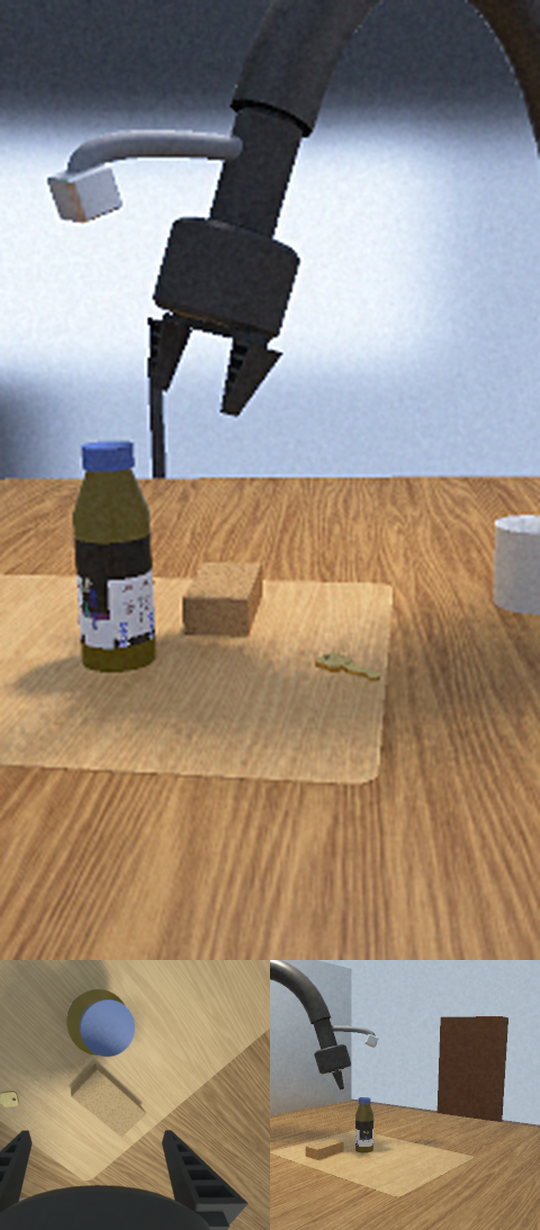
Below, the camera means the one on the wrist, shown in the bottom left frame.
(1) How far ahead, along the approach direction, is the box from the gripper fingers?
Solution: 4.5 inches
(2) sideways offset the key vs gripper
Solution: 4.4 inches to the left
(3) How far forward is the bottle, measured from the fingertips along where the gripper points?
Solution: 1.4 inches
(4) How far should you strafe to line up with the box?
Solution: 0.4 inches to the right
